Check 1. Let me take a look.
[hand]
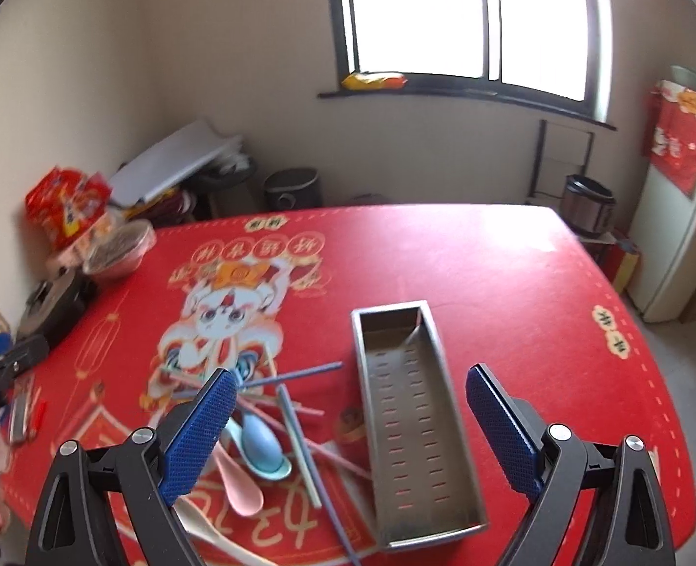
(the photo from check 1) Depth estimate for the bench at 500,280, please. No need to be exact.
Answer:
about 46 cm
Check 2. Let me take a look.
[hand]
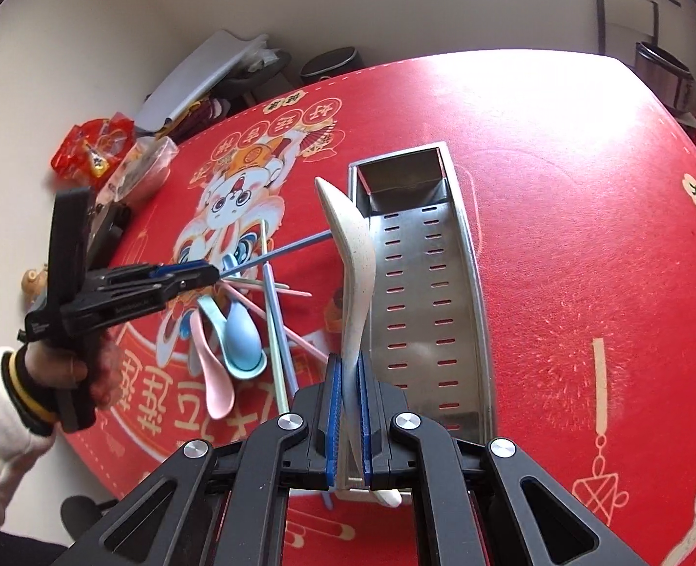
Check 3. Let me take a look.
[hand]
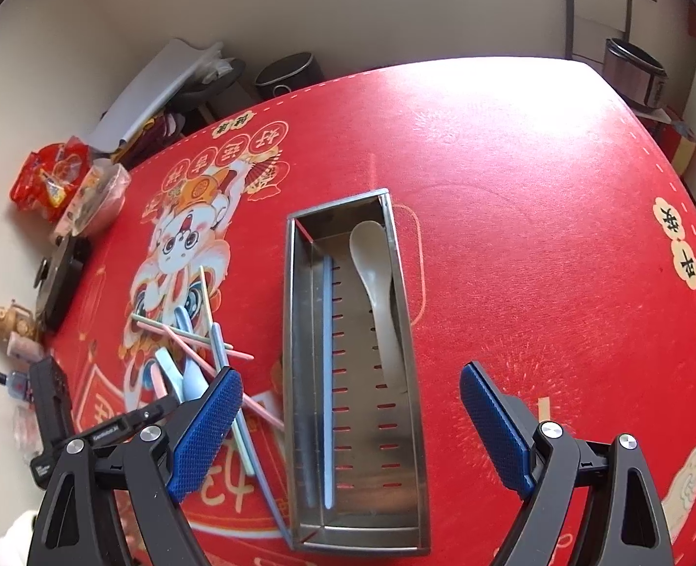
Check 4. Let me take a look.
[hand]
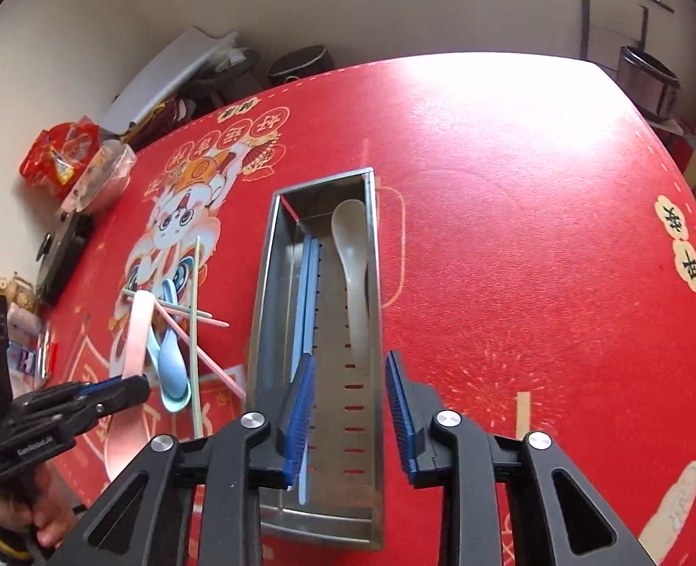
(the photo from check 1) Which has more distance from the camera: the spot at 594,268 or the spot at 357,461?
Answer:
the spot at 594,268
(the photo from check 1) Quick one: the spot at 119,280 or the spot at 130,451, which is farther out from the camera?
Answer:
the spot at 119,280
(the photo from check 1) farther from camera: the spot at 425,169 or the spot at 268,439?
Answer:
the spot at 425,169
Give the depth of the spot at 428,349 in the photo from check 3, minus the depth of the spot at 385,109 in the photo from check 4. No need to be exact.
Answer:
-12 cm
